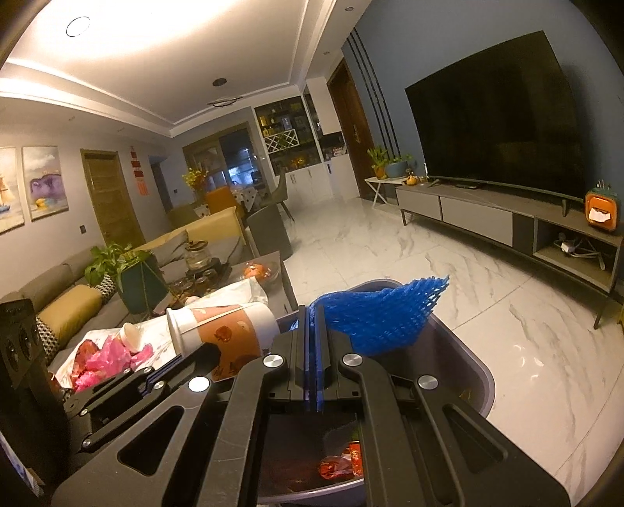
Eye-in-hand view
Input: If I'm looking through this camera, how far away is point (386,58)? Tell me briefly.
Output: 1.76 metres from the camera.
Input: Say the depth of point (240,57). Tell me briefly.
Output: The depth is 2.33 metres.
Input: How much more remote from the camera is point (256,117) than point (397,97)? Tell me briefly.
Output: 2.22 metres behind.
